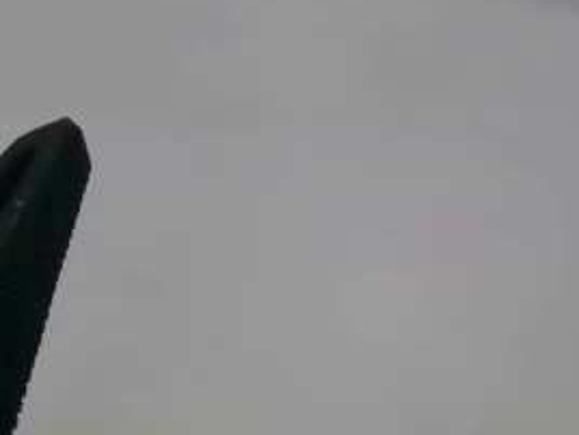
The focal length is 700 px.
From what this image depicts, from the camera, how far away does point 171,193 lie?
0.305 metres

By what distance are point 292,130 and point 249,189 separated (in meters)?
0.046

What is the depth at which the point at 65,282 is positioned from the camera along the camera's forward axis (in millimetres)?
268

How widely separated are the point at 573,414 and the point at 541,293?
5.3 cm

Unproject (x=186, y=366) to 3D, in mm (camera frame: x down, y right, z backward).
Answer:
(52, -36, -250)

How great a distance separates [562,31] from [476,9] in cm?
5.4

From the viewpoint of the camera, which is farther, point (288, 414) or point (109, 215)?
point (109, 215)

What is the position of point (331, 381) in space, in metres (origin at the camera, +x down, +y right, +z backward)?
(0.057, 0.015, -0.250)

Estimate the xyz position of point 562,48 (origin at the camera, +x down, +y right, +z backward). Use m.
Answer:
(-0.100, 0.163, -0.408)

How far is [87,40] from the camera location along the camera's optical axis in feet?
1.237

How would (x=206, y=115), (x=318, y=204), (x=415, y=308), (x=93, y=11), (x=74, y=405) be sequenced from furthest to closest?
(x=93, y=11), (x=206, y=115), (x=318, y=204), (x=415, y=308), (x=74, y=405)

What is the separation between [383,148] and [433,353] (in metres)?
0.113

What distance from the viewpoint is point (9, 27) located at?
0.379 m

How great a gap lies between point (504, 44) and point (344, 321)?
0.225 metres

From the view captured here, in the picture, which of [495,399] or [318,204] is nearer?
[495,399]

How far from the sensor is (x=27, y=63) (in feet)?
1.175

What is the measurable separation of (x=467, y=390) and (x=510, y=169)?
0.408ft

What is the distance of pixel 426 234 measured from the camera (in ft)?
0.984

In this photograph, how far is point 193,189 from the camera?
30.7cm

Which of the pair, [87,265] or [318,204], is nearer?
[87,265]

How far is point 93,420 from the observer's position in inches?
9.20

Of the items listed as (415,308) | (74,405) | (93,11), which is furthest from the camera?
(93,11)

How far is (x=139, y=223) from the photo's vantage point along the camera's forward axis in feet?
0.959
